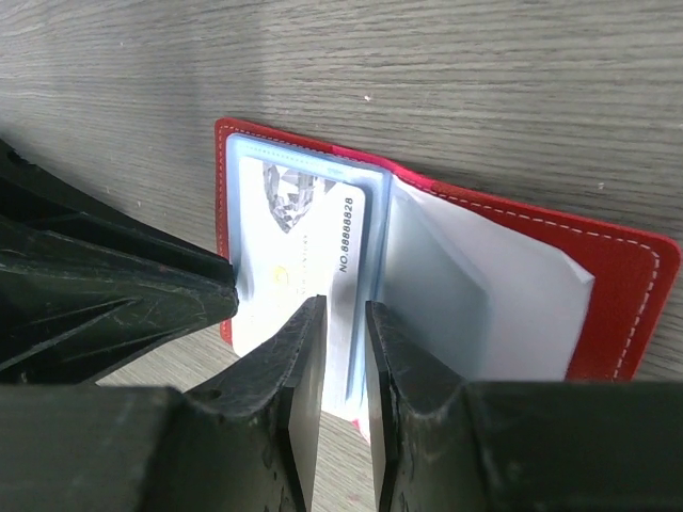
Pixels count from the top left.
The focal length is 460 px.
When you look at this picture and think about how far things are from the camera, which would you say is nearer, the spot at x=243, y=287 or the spot at x=480, y=162?
the spot at x=480, y=162
How far back from the lens is the spot at x=606, y=75? Give it in centimetres.
9.9 cm
Is the spot at x=183, y=345 nearer than 10 cm to the camera or not? (Y/N)
N
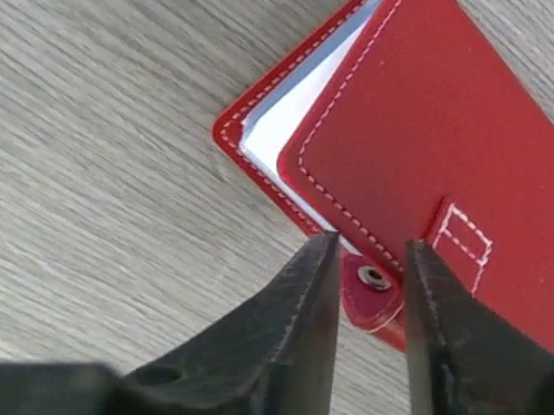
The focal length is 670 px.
When you look at this picture and think about how far things are from the camera, which would you say is nearer, the spot at x=144, y=159 or the spot at x=247, y=360?
the spot at x=247, y=360
How far back from the lens is the spot at x=164, y=275? Give it in centimetres.
20.9 cm
Is the spot at x=244, y=85 nearer than 40 cm to the camera or not? (Y/N)
Y
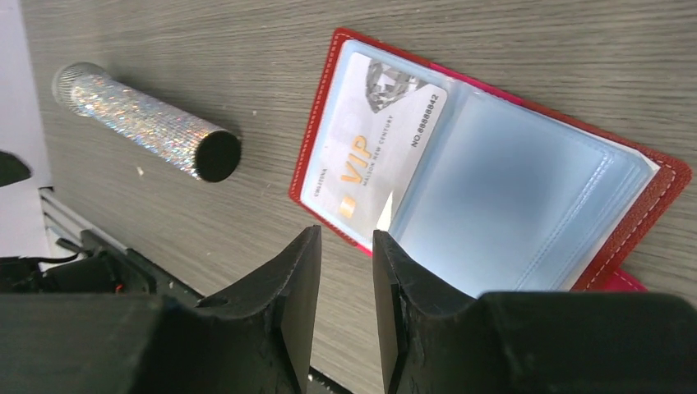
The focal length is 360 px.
When you look at this picture and think about how far things are from the camera, which would you say is nearer, the spot at x=130, y=89 or the spot at x=237, y=33?
the spot at x=237, y=33
How far back from the lens is the spot at x=56, y=211? Give it in centimetres.
57.8 cm
Is the spot at x=200, y=190 nearer than 10 cm to the camera or not? (Y/N)
N
